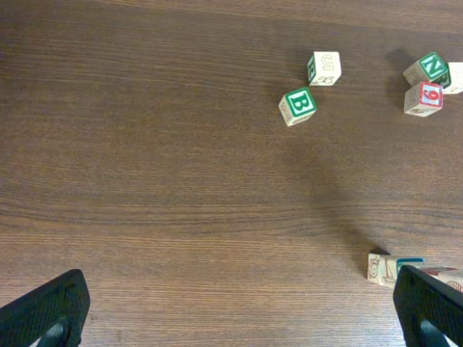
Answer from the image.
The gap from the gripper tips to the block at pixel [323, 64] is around 32.6 cm.
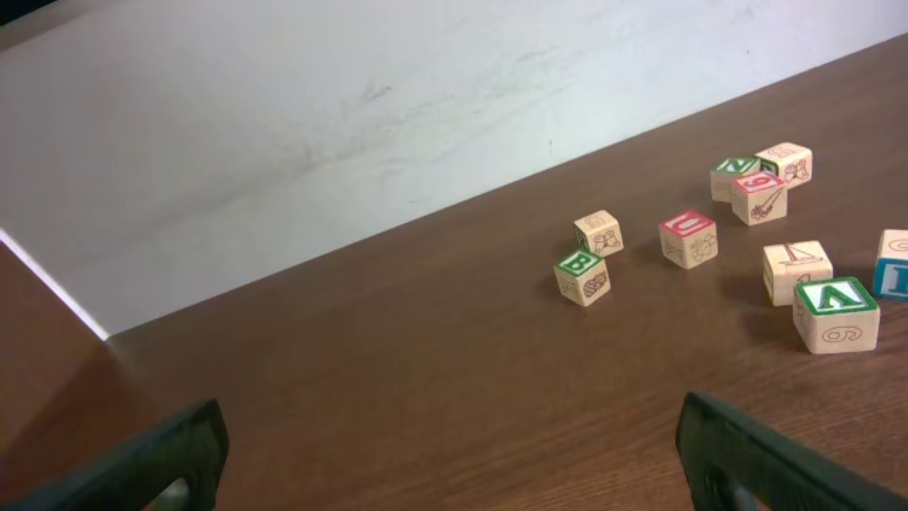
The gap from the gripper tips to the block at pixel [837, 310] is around 26.1 cm.
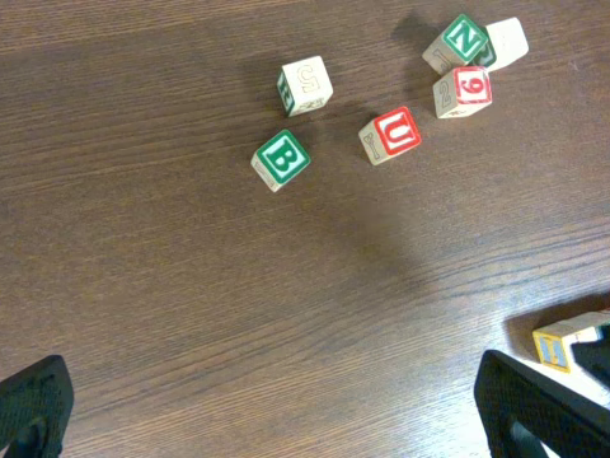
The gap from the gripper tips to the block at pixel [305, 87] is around 24.6 cm.
